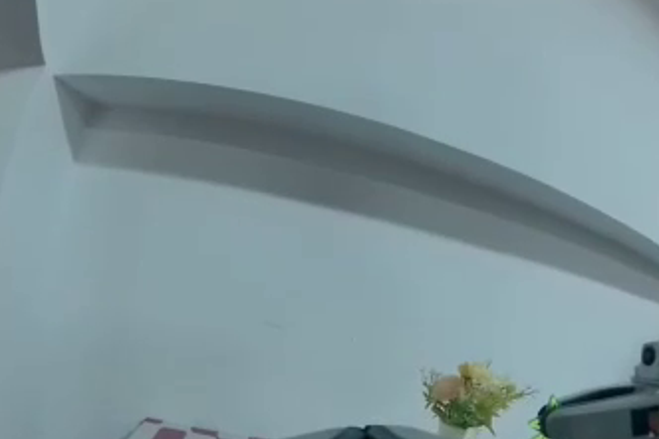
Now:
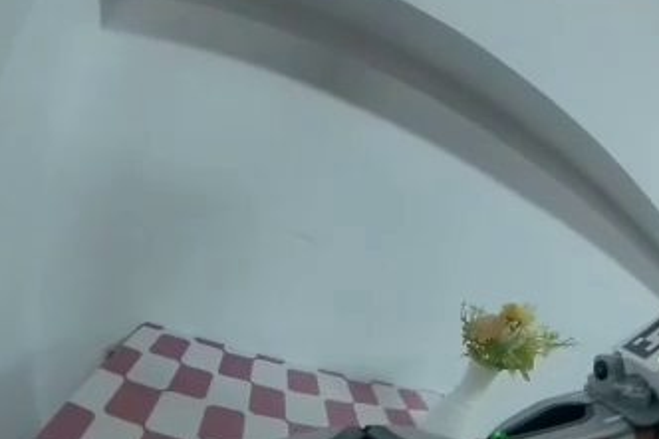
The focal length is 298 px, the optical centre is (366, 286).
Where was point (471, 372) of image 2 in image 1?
[442, 429]
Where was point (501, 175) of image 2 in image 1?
[452, 231]
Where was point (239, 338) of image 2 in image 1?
[231, 424]
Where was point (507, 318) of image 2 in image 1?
[464, 378]
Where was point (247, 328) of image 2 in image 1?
[235, 412]
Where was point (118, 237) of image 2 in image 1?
[113, 344]
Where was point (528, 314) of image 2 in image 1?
[484, 372]
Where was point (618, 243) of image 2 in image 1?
[594, 263]
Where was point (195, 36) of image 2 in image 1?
[153, 161]
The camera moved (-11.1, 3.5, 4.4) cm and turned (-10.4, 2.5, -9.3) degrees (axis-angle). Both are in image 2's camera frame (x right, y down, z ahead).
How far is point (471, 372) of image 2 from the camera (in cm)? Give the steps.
Match in image 1: (442, 429)
Lens distortion: too large to triangulate
Depth by eye ≈ 50.7 cm
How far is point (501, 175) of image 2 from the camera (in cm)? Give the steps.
Match in image 1: (452, 231)
Lens distortion: too large to triangulate
Depth by eye ≈ 67.7 cm
